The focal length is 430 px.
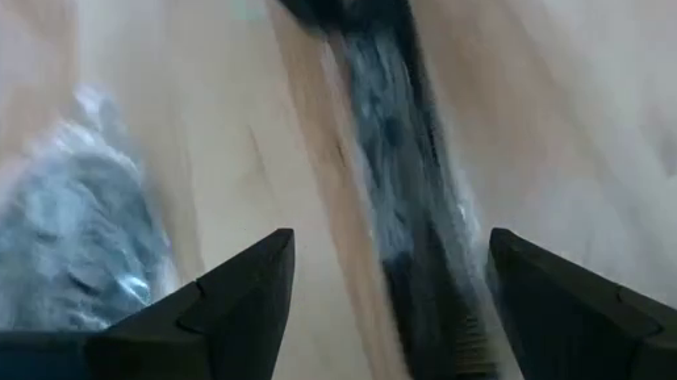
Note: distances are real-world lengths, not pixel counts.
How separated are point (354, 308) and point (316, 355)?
0.017 m

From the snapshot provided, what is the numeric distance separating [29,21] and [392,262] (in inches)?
8.03

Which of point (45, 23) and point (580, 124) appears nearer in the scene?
point (580, 124)

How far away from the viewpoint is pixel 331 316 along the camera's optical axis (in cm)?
12.3

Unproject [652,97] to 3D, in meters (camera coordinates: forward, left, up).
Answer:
(0.113, -0.087, 0.025)

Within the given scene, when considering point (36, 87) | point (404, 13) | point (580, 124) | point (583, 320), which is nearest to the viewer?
point (583, 320)

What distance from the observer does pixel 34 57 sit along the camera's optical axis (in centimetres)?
19.1

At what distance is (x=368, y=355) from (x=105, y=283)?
0.286 ft

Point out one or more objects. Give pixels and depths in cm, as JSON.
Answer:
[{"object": "packet", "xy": [406, 218], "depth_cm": 12.4}]

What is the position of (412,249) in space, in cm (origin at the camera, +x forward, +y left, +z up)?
(12.1, -2.1, -1.7)

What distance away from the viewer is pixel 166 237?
0.478ft

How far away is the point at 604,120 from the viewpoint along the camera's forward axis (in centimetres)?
11.6

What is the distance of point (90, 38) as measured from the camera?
185 mm

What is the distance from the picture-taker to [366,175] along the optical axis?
0.431 ft

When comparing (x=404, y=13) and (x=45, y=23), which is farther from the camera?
(x=45, y=23)

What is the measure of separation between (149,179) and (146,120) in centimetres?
2.4

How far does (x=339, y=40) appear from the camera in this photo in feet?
0.484

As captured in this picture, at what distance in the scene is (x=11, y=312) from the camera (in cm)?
14.4
